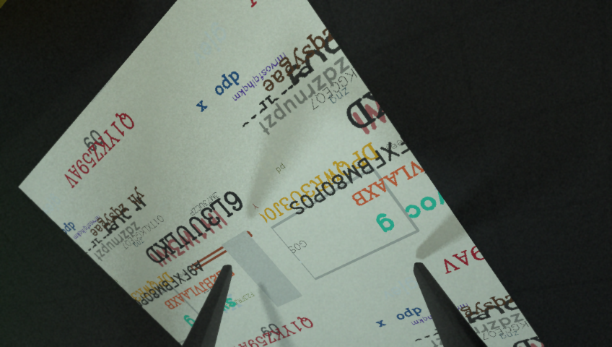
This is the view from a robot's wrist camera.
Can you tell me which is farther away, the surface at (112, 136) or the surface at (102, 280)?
The surface at (102, 280).
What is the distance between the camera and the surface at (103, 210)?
About 19.7 centimeters.
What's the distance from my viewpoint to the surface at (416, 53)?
About 12.7 centimeters.
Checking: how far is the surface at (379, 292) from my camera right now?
About 17.8 centimeters.
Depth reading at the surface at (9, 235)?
About 22.6 centimeters.
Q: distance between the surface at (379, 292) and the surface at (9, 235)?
About 25.5 centimeters.
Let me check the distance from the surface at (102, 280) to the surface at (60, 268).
About 3.4 centimeters.
